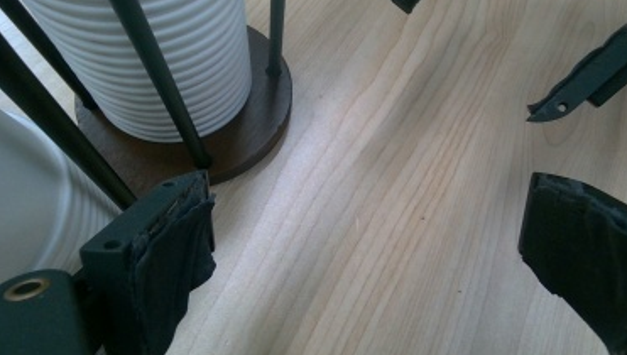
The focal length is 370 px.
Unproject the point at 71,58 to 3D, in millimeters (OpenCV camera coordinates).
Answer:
(-90, -44, 140)

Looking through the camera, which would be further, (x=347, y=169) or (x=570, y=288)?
(x=347, y=169)

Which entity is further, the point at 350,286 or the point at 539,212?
the point at 350,286

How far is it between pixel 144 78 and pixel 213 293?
91mm

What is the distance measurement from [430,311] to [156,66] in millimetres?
145

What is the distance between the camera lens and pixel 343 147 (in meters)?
0.197

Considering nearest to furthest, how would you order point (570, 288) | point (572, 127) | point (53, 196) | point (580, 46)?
1. point (570, 288)
2. point (53, 196)
3. point (572, 127)
4. point (580, 46)

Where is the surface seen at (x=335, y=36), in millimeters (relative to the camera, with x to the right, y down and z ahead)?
(14, -89, 233)

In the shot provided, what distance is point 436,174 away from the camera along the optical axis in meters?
0.193

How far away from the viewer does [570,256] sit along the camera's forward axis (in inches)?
3.05

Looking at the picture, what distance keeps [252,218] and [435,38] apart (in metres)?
0.170

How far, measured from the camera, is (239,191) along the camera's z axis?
181 mm

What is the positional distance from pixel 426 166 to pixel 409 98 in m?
0.045

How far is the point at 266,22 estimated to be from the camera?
234 millimetres

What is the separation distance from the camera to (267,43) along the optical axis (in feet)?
0.697

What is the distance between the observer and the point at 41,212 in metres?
0.101

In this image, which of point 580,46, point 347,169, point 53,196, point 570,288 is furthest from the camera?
point 580,46

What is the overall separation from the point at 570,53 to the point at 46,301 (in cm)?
30.7

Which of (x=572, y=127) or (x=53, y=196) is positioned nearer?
(x=53, y=196)

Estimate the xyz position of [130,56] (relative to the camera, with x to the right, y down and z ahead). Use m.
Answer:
(-0.063, -0.042, 0.129)

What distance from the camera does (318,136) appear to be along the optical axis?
199 mm

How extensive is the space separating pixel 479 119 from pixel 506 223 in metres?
0.065

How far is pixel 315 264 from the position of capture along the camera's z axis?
167mm
